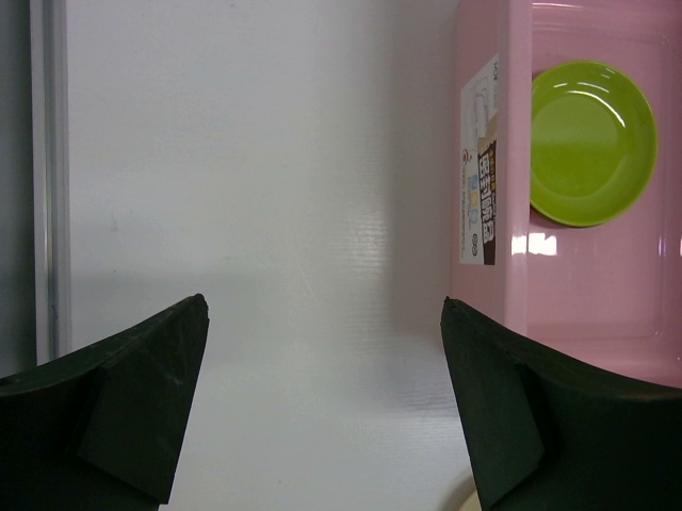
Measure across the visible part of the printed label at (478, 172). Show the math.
Actual size ≈ 14.9 cm
Opposite edges: (478, 263), (479, 71)
Apparent size = √((479 - 478)² + (263 - 71)²) = 192 px
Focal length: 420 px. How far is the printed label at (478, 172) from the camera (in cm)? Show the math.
Distance = focal length × actual size / apparent size = 420 × 14.9 / 192 = 32.6 cm
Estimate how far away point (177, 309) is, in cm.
12.5
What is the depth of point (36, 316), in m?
0.355
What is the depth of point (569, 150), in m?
0.389
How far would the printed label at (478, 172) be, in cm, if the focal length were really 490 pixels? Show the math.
Distance = focal length × actual size / apparent size = 490 × 14.9 / 192 = 38.0 cm
